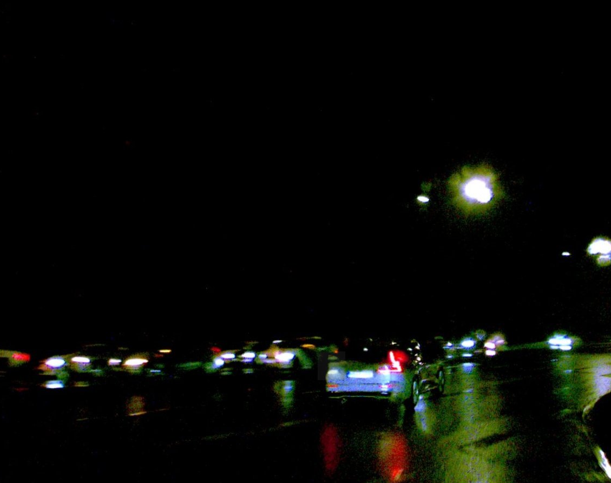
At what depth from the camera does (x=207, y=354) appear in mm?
19301

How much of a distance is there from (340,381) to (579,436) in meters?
4.23

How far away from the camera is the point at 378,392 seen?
368 inches

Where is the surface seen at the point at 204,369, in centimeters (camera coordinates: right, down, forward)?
(-380, 467, 1922)

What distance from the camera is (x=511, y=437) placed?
7.12 meters

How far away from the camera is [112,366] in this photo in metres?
17.8

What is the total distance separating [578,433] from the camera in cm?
735

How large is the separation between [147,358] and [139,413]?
7896 millimetres

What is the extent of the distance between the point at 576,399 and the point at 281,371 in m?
10.6

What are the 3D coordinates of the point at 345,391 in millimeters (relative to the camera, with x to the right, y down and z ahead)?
(741, 2780, 9620)

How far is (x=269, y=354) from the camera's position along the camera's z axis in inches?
874

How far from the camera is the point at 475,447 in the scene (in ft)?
21.5

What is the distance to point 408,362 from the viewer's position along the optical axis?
33.7 feet

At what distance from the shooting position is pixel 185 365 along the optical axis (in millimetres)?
18447

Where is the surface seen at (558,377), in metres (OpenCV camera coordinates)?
(8.17, 4.29, 16.24)

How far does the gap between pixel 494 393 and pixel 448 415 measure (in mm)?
3697
